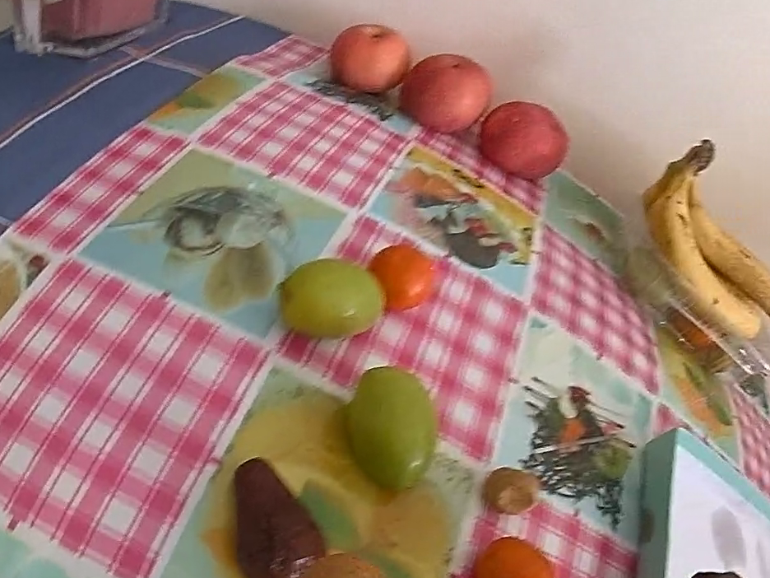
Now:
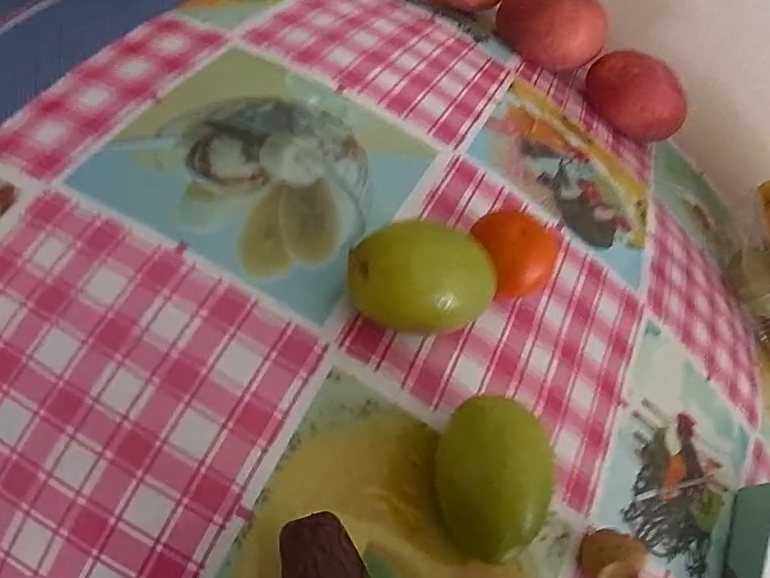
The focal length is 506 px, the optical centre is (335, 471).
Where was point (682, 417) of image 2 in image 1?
[574, 389]
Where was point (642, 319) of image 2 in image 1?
[526, 317]
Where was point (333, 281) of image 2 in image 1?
[271, 309]
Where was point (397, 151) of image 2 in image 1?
[315, 215]
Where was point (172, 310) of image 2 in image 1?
[161, 335]
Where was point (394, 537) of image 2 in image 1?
[325, 476]
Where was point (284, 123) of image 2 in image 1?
[231, 205]
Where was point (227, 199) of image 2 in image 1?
[194, 261]
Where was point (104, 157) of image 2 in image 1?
[106, 235]
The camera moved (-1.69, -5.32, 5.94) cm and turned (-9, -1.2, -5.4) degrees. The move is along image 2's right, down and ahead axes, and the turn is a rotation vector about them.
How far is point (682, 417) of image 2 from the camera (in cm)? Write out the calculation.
In image 1: (574, 389)
Lens distortion: too large to triangulate
Depth ≈ 21.5 cm
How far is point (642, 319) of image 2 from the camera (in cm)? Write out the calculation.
In image 1: (526, 317)
Lens distortion: too large to triangulate
Depth ≈ 21.3 cm
